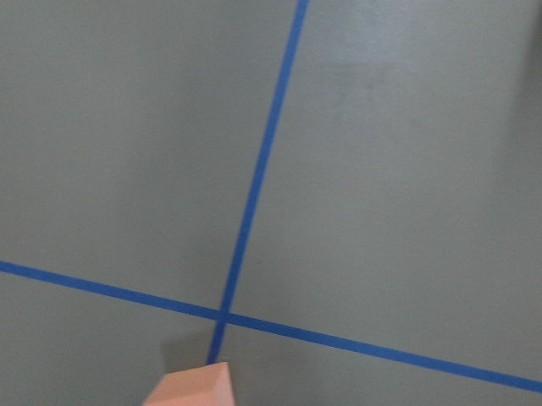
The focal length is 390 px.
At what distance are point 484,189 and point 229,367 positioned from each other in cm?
27.7

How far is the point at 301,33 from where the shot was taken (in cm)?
35.3

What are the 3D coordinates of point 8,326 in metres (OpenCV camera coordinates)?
(-0.249, 0.118, 0.369)

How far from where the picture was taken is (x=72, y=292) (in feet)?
1.197

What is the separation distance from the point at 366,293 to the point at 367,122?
153 millimetres

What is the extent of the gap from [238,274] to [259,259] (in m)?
0.024

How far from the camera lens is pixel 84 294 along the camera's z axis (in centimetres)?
36.4

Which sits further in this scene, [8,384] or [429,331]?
[8,384]

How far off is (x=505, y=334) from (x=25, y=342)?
1.434ft

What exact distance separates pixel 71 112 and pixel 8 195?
0.101m

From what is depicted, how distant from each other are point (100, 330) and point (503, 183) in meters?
0.386

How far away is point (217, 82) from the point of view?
357 mm

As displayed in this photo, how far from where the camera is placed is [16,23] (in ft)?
1.216

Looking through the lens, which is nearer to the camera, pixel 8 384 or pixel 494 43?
pixel 494 43

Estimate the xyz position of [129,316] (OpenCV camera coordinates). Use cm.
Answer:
(-13.0, 10.7, 36.1)

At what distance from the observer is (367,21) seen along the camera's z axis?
1.145 feet

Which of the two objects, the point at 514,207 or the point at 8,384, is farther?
the point at 8,384

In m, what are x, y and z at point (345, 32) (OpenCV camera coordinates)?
(0.066, -0.152, 0.350)

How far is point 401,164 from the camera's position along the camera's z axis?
34.6cm

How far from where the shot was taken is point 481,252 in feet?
1.117

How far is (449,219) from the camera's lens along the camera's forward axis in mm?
343
